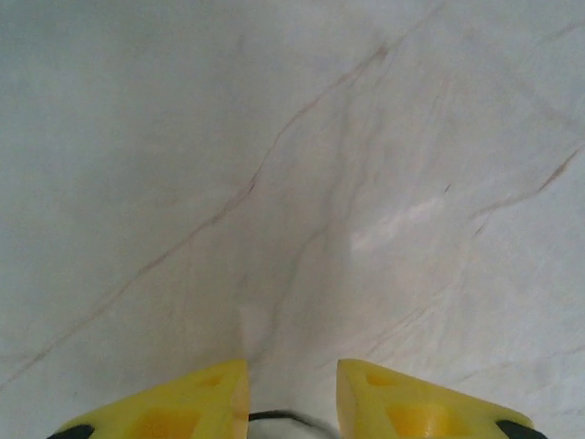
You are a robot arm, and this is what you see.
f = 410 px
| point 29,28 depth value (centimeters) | 6.6 |
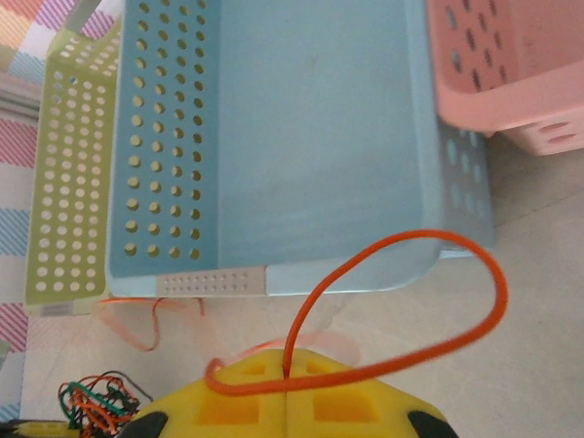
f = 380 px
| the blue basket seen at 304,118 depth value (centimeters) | 24.6 |
